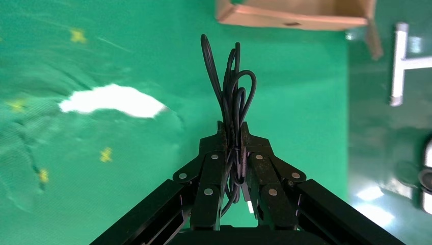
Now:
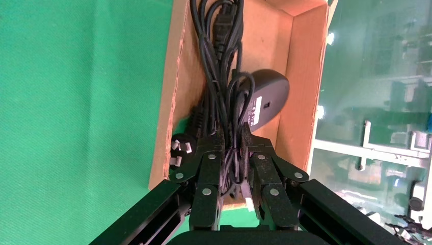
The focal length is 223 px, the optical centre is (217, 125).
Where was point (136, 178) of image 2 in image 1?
[201, 14]
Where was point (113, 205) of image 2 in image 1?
[188, 35]
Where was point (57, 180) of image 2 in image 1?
[147, 12]
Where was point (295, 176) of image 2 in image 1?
on the gripper
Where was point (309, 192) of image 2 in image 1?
on the gripper
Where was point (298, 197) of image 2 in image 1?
on the gripper
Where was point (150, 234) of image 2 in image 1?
on the gripper
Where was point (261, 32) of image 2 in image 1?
out of view
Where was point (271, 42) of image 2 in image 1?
out of view
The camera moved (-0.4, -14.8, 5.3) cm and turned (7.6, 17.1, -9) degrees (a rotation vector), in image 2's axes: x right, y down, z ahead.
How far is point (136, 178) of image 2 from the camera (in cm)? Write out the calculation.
Same point in image 1: (201, 14)
Lens distortion: small
Without the rotation = (201, 14) rotated by (-7.6, -17.1, 9) degrees = (150, 38)
Disparity in y = 38 − 178 = -140 px
Pixels from centre = 38 − 125 = -87 px
Depth = (focal length × move down − pixels from centre × move ahead) / disparity = (223 × (-14.8) − (-87) × 5.3) / (-140) = (-3300.4 − (-461.1)) / (-140) = -2839.3 / (-140) = 20.3 cm
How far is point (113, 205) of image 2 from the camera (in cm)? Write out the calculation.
Same point in image 1: (188, 35)
Lens distortion: small
Without the rotation = (188, 35) rotated by (-7.6, -17.1, 9) degrees = (132, 54)
Disparity in y = 54 − 205 = -151 px
Pixels from centre = 54 − 125 = -71 px
Depth = (focal length × move down − pixels from centre × move ahead) / disparity = (223 × (-14.8) − (-71) × 5.3) / (-151) = (-3300.4 − (-376.3)) / (-151) = -2924.1 / (-151) = 19.4 cm
